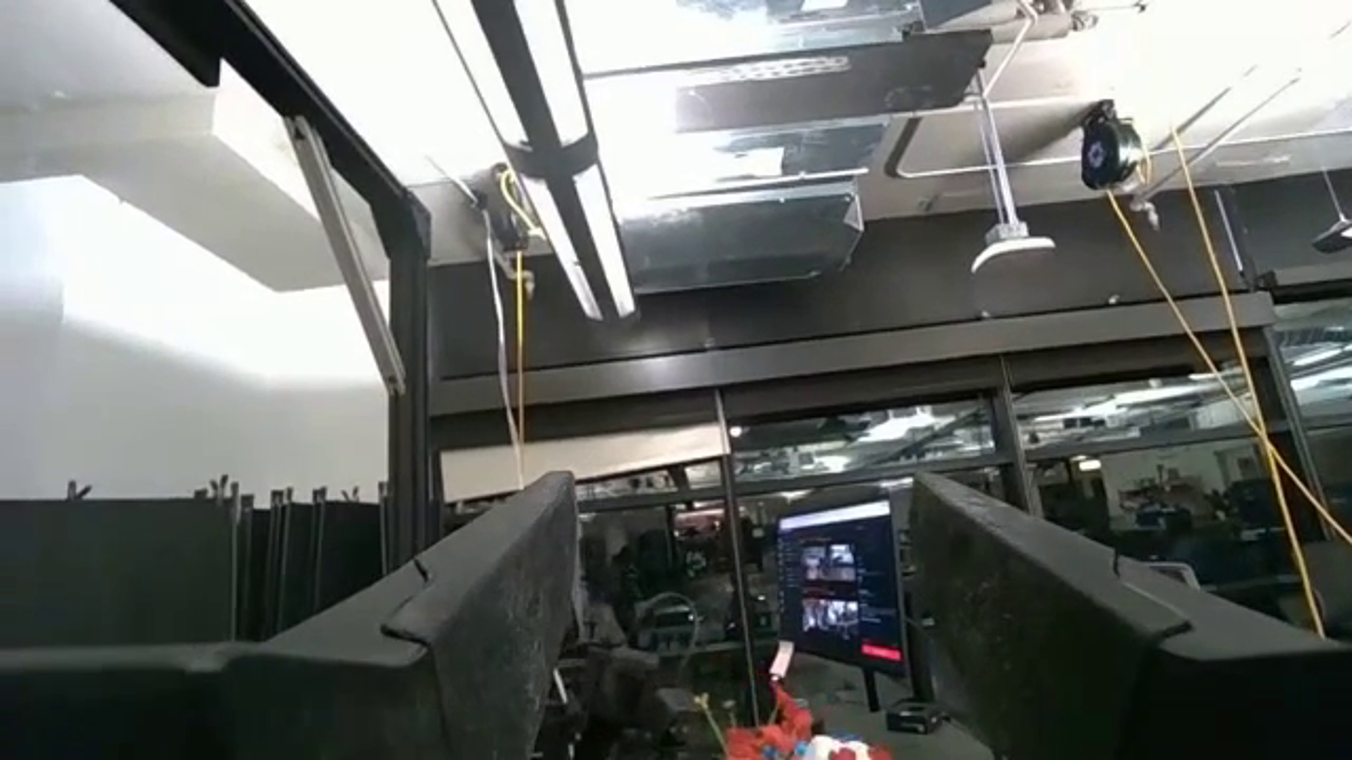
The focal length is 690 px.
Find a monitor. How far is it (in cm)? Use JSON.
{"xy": [837, 541], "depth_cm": 142.0}
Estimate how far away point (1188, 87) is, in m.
3.051
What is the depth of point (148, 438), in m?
2.336
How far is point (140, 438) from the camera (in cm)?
231.7
